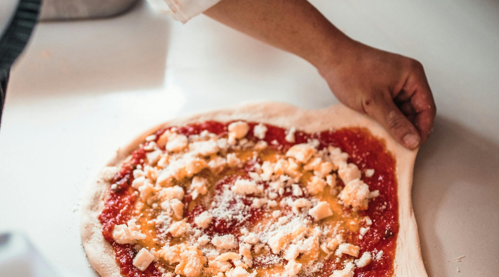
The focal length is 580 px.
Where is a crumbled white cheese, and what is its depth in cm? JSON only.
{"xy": [128, 232], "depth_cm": 49.8}
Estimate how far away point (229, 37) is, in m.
0.721
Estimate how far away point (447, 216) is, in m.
0.510
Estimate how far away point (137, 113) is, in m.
0.637
